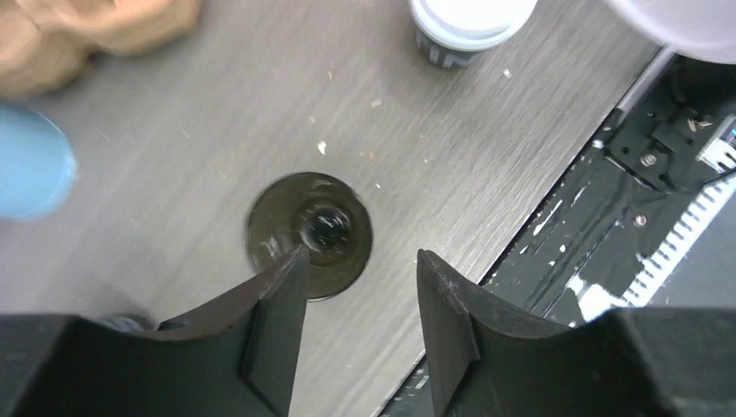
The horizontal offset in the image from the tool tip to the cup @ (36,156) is 28 centimetres to the left.
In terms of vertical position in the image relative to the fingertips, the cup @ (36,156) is further up.
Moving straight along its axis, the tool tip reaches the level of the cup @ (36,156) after 16 centimetres.
